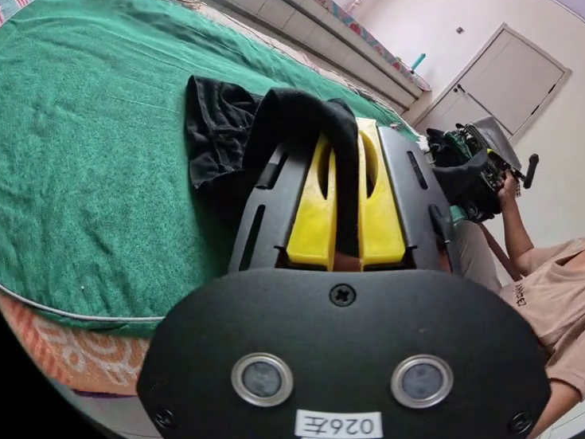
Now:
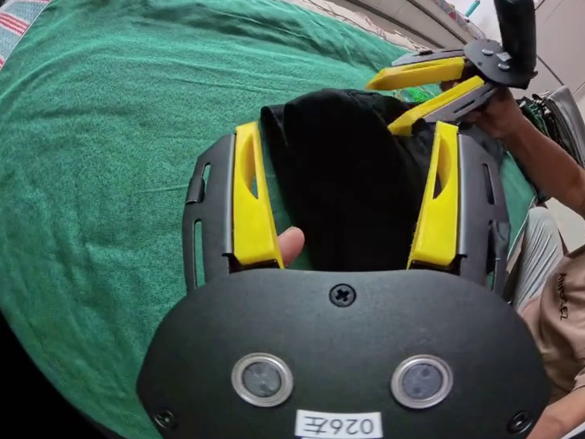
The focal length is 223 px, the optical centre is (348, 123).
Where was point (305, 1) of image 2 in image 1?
[250, 33]
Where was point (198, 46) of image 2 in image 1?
[159, 40]
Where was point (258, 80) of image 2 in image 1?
[193, 67]
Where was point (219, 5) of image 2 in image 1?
[179, 18]
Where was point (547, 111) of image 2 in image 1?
[469, 137]
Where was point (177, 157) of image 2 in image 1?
[128, 87]
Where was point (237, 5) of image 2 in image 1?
[192, 22]
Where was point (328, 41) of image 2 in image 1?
[257, 60]
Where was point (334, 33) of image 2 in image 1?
[265, 56]
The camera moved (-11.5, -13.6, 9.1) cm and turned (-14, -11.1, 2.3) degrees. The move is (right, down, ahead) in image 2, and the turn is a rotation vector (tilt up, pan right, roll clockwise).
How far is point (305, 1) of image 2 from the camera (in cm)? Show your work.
Match in image 1: (250, 33)
Lens distortion: too large to triangulate
Estimated depth ≈ 65.5 cm
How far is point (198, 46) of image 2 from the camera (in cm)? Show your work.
Match in image 1: (159, 40)
Lens distortion: too large to triangulate
Estimated depth ≈ 28.9 cm
